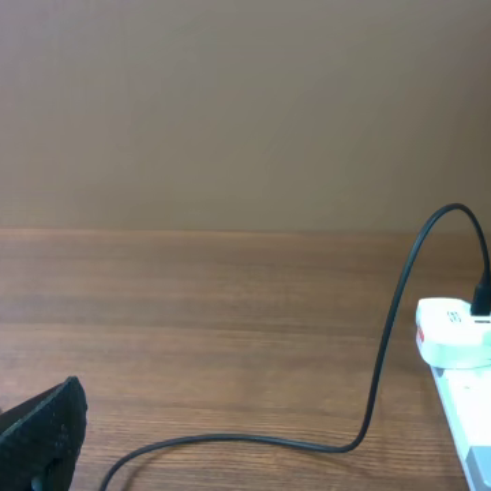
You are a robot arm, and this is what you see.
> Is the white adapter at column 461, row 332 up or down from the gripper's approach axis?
Go down.
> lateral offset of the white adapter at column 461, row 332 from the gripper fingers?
Close to 123 mm right.
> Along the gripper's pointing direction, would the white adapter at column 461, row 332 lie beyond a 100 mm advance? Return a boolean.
True
